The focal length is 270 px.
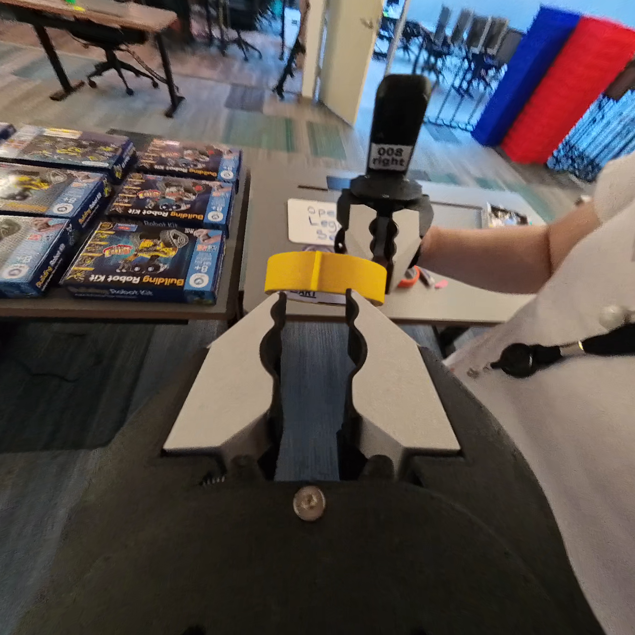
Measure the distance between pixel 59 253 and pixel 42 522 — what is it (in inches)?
37.35

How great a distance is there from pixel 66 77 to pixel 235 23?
2.839m

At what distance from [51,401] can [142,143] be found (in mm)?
2359

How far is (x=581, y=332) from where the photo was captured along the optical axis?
194 millimetres

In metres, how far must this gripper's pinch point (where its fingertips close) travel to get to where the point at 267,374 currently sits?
0.078

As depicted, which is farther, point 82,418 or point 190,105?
point 190,105

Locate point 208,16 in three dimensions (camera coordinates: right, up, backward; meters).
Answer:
(-1.717, 4.734, -4.184)

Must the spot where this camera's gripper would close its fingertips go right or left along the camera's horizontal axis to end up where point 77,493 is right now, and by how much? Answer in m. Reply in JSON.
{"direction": "left", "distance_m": 0.872}

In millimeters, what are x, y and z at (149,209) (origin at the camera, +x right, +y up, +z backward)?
(-482, 310, -766)

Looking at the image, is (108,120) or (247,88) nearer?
(108,120)

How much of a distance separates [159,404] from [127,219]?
2.924 feet

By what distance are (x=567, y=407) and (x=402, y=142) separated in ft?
0.834

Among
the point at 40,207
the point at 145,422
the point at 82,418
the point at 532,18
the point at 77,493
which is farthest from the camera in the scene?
the point at 532,18

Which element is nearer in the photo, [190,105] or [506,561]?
[506,561]

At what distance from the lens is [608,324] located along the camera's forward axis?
6.93 inches

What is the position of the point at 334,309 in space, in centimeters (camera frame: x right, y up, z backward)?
(4.4, 2.0, -68.2)

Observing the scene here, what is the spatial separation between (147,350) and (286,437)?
0.802m

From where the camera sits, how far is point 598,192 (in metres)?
0.284

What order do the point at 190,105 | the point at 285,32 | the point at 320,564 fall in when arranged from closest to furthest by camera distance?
the point at 320,564 < the point at 190,105 < the point at 285,32

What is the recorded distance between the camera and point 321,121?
11.066 feet

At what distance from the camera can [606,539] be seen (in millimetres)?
149

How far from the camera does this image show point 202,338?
1.398 metres

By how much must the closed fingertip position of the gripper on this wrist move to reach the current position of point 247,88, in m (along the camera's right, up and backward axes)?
(-0.964, 3.135, -3.505)

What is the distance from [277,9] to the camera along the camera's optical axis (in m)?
4.583

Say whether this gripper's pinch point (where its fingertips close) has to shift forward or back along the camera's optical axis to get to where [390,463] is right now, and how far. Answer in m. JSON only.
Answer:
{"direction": "back", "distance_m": 0.093}

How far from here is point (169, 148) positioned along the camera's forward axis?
3.201ft

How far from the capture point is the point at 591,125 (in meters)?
3.517
